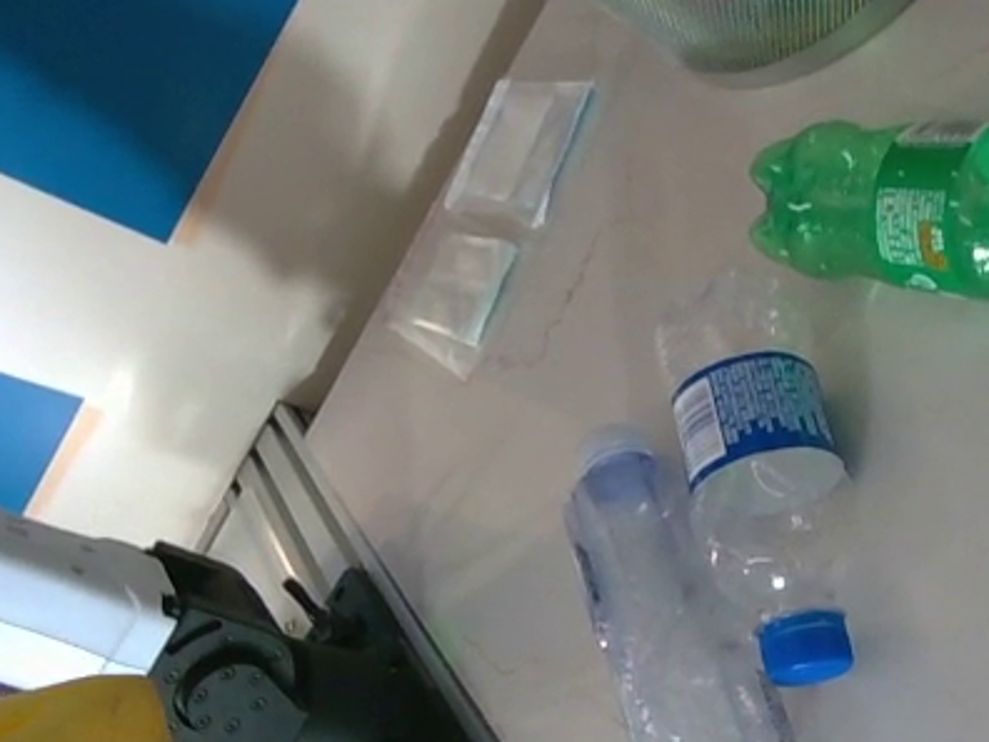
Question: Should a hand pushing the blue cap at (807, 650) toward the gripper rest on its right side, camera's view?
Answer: yes

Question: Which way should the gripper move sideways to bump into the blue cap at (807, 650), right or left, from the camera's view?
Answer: right

